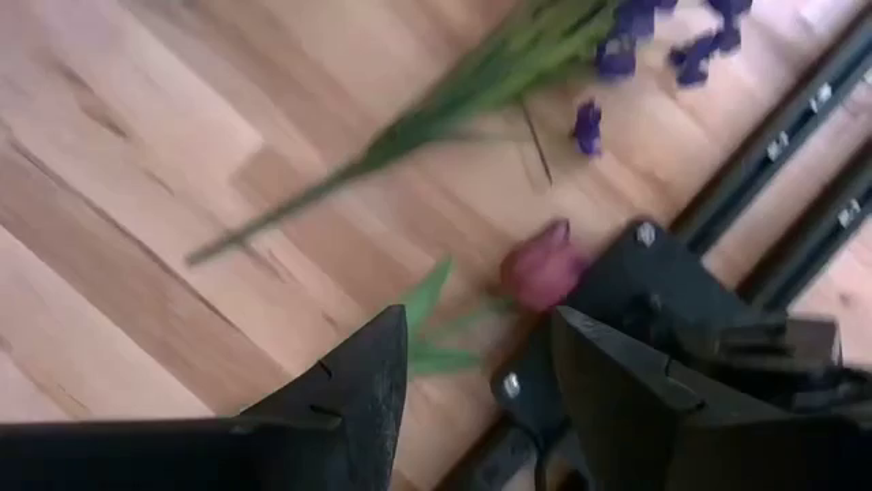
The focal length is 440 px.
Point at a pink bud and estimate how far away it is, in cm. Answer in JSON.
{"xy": [542, 266], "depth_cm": 22.6}
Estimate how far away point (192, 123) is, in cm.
24.5
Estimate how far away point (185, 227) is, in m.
0.24
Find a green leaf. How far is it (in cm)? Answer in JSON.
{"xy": [423, 299], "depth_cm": 25.1}
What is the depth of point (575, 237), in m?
0.26
